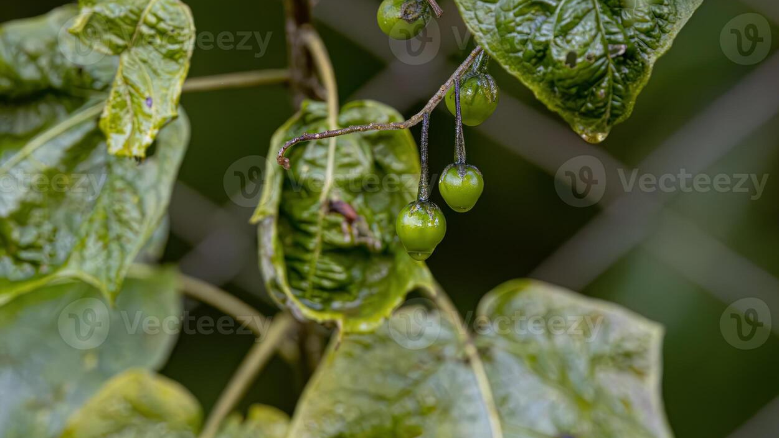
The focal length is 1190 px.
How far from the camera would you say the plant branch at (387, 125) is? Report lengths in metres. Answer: 0.228 m
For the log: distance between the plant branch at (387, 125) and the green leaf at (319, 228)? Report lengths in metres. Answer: 0.044 m
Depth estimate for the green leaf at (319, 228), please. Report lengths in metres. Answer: 0.263 m
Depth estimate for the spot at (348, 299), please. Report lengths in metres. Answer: 0.263 m
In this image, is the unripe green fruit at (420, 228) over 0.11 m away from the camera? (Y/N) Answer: Y
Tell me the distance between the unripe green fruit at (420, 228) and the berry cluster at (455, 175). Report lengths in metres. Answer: 0.013 m
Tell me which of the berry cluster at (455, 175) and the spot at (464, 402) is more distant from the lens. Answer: The spot at (464, 402)
